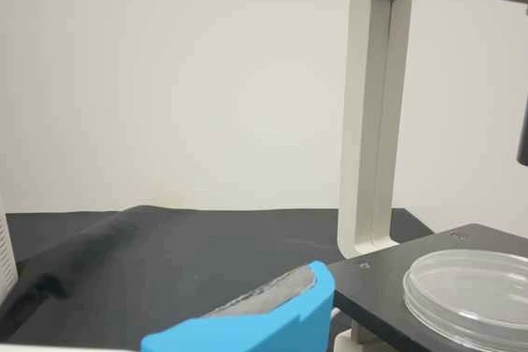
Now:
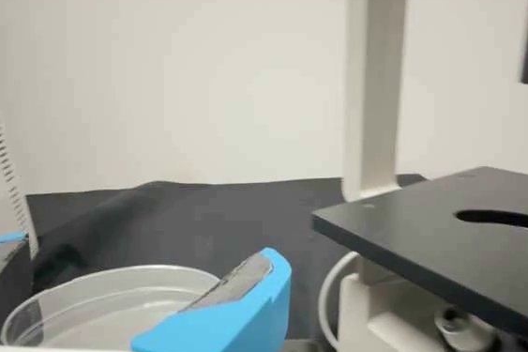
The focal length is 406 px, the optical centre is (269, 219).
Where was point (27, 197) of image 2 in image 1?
[9, 218]
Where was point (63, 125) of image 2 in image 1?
[50, 146]
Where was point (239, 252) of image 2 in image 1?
[226, 288]
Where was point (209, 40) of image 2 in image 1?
[203, 71]
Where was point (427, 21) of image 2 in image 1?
[416, 63]
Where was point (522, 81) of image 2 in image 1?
[520, 159]
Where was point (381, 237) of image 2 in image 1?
[378, 305]
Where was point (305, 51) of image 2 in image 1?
[297, 85]
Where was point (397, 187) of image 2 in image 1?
[392, 243]
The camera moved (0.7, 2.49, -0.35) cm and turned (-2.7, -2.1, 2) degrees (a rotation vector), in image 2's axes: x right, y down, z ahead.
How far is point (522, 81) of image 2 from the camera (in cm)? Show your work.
Same point in image 1: (520, 159)
Lens distortion: small
With the camera's turn undone = (520, 159) rotated by (2.7, 2.1, -2) degrees = (541, 128)
Parallax in y = 128 - 81 = 47 px
Pixels from centre = 128 - 219 = -91 px
Depth = (focal length · move down - pixels from centre · move ahead) / parallax = (406 · 2.49 - (-91) · (-0.35)) / 47 = (1010.94 - 31.85) / 47 = 979.09 / 47 = 20.8 cm
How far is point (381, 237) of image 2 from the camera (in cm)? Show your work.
Same point in image 1: (378, 305)
Lens distortion: small
With the camera's turn undone = (378, 305) rotated by (2.7, 2.1, -2) degrees = (396, 282)
Parallax in y = 282 - 237 = 45 px
Pixels from centre = 282 - 219 = 63 px
Depth = (focal length · move down - pixels from centre · move ahead) / parallax = (406 · 2.49 - 63 · (-0.35)) / 45 = (1010.94 - (-22.05)) / 45 = 1032.99 / 45 = 23.0 cm
